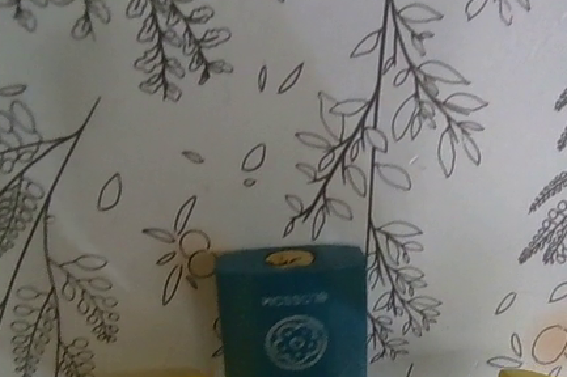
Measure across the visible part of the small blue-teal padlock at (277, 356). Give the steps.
Physical span ≈ 2.4 cm
Opposite edges: (224, 360), (365, 351)
Span in the image = sqrt((365 - 224)^2 + (360 - 351)^2) = 141 px
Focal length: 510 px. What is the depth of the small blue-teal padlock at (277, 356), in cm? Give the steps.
Distance = focal length * physical span / span in the image = 510 * 2.4 / 141 = 8.7 cm
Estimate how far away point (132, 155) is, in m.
0.081
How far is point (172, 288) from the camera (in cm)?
8.8
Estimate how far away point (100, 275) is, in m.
0.085
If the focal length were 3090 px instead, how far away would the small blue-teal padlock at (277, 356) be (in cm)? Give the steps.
Distance = focal length * physical span / span in the image = 3090 * 2.4 / 141 = 52.6 cm
